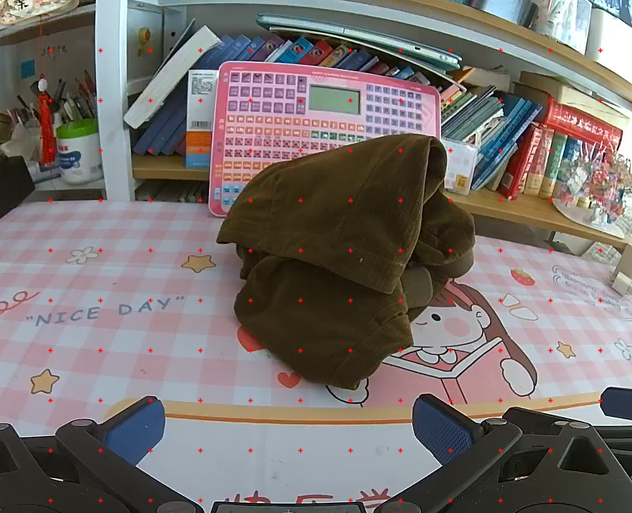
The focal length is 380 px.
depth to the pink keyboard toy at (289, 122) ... 48 centimetres
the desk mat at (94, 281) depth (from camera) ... 34 centimetres
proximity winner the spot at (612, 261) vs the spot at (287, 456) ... The spot at (287, 456)
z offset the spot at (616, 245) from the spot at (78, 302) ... 28 centimetres
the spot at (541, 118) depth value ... 57 centimetres
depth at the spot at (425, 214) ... 34 centimetres
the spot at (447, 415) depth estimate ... 11 centimetres
